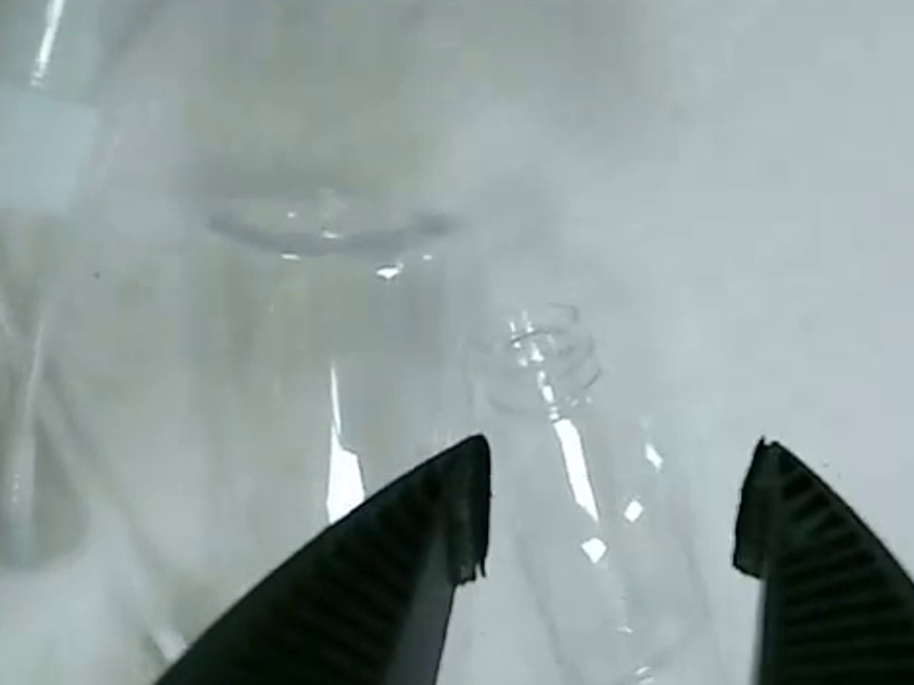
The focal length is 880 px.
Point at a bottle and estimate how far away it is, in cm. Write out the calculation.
Location: (589, 503)
Endpoints: (530, 590), (689, 554)
Apparent size = √((689 − 530)² + (590 − 554)²) = 163 px
Actual size ≈ 3.8 cm
Distance = focal length × actual size ÷ apparent size = 880 × 3.8 ÷ 163 = 20.5 cm
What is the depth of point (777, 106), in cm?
18.0
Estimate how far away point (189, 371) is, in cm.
16.1
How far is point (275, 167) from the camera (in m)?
0.15
